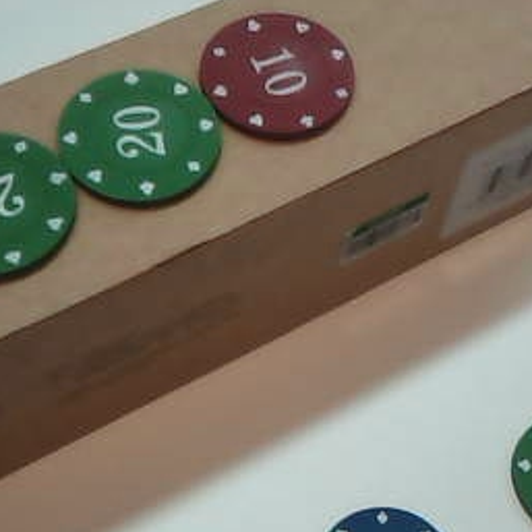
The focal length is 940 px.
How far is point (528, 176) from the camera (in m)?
0.28
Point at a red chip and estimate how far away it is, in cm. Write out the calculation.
Position in the image: (278, 73)
Opposite edges: (199, 75), (352, 75)
Size in the image = 352 - 199 = 153 px
Actual size ≈ 3.8 cm
Distance = focal length * actual size / size in the image = 940 * 3.8 / 153 = 23.3 cm
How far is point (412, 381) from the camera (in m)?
0.28
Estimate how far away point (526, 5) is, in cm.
25.1
